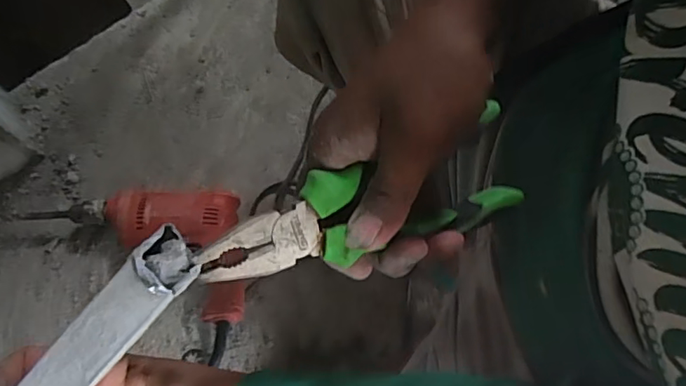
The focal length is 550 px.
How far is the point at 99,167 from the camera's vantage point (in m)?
0.76

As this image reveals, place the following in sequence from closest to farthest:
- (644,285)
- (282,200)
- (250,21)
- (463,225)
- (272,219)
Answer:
1. (644,285)
2. (272,219)
3. (463,225)
4. (282,200)
5. (250,21)

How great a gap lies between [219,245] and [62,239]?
57.5 cm

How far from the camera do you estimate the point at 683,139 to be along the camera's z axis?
8.98 inches

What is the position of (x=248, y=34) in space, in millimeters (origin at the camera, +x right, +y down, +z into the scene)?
(-143, -241, 832)

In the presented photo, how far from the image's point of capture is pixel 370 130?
10.27 inches

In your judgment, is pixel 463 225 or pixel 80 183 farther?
pixel 80 183

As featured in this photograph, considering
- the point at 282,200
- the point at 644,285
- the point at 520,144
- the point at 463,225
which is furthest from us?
the point at 282,200

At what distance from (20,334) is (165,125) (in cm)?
32.9

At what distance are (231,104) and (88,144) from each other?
0.21 m

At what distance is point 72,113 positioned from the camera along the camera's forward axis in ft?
2.59

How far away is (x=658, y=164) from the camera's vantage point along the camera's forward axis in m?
0.23

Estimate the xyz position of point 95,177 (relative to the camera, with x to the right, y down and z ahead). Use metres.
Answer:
(-0.343, -0.021, 0.760)

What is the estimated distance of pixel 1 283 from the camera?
0.72 meters

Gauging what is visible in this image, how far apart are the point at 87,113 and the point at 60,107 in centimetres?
4.1

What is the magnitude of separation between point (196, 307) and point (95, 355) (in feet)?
1.59

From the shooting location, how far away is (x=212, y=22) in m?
0.84

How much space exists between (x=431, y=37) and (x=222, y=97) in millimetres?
576

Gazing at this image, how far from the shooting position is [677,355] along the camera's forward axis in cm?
20.6

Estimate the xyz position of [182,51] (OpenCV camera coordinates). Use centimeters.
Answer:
(-24.1, -21.2, 82.4)

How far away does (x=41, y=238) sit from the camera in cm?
73.6

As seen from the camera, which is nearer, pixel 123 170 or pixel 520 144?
pixel 520 144
